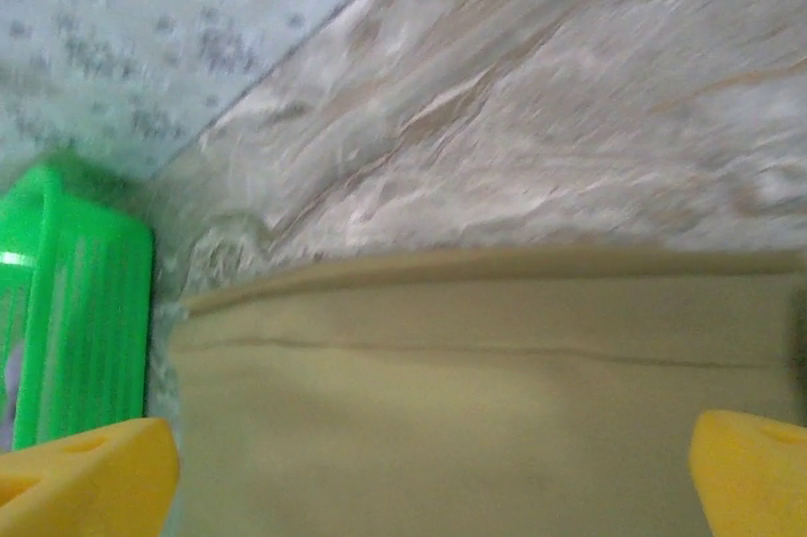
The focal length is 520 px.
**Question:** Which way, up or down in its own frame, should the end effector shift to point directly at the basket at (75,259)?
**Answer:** down

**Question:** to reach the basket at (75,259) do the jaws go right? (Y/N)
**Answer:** N

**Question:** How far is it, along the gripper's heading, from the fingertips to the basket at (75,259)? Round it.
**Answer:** 30 cm

